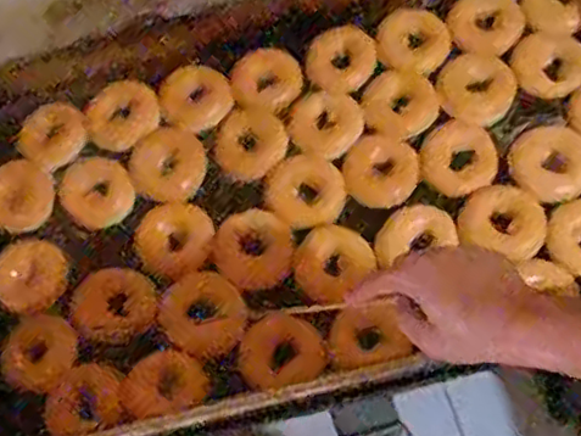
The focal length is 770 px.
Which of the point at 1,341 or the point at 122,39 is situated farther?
the point at 122,39

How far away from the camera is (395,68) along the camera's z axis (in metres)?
0.98

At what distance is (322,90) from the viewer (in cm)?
96.6

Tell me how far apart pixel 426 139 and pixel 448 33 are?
156mm

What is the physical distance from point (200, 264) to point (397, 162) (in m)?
0.26

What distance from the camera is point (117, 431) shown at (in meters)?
0.76

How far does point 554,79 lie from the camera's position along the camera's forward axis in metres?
0.97

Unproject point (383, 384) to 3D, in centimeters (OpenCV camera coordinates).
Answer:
(9.6, 17.3, 80.7)

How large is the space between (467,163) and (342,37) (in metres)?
0.23

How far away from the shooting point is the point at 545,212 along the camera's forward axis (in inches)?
34.85

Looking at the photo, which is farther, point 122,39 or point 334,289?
point 122,39

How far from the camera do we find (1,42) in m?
0.93

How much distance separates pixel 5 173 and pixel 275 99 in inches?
13.54

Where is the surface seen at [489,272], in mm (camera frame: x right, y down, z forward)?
(217, 60, 858)

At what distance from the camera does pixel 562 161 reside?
0.91 metres

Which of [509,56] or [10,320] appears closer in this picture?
[10,320]

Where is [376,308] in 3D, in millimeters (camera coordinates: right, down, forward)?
(95, 100, 850)

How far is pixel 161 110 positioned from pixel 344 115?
0.23 meters

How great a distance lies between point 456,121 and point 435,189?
0.09m

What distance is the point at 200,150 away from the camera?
95.8 cm

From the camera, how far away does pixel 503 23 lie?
38.10 inches
